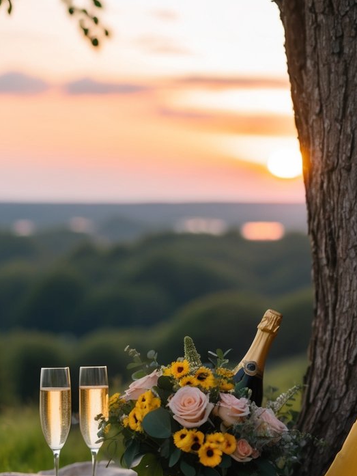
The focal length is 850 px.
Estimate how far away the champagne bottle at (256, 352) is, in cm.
342.6
